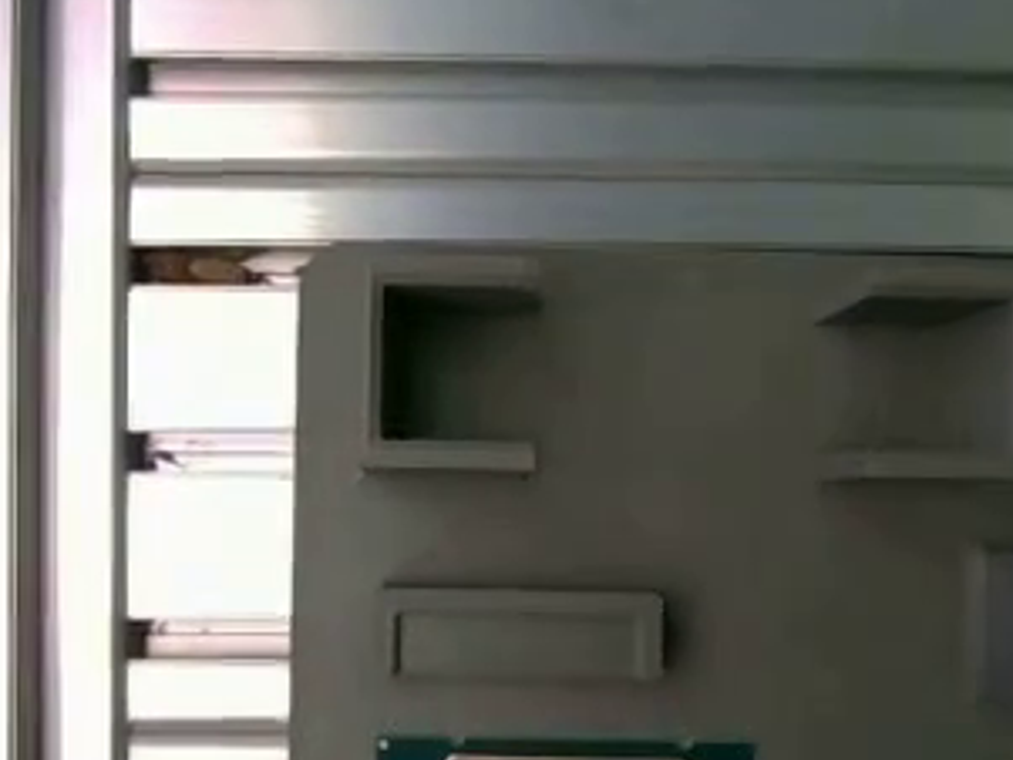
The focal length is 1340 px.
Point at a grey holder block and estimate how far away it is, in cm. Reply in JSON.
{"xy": [944, 344], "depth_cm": 27.7}
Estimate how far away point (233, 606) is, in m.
0.283
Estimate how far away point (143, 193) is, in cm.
28.2
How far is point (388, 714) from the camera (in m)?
0.274
